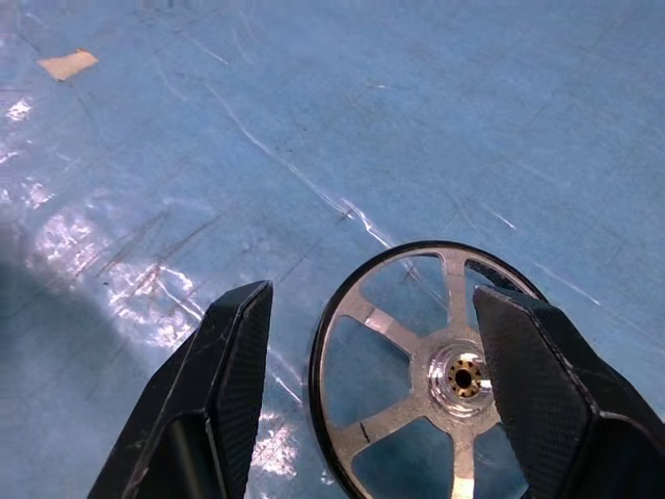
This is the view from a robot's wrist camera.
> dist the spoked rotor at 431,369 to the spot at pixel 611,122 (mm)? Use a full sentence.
A string stretched from the spoked rotor at 431,369 to the spot at pixel 611,122 would measure 155 mm.
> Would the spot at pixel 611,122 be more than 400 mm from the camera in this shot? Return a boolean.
False
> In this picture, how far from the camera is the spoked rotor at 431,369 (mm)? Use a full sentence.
From the lens, the spoked rotor at 431,369 is about 136 mm away.
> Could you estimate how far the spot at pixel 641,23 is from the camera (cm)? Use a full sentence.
Relative to the camera, the spot at pixel 641,23 sits at a depth of 22.9 cm.
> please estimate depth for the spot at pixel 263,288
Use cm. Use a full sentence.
The spot at pixel 263,288 is at a depth of 9.7 cm.
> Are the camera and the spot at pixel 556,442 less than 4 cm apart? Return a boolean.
False
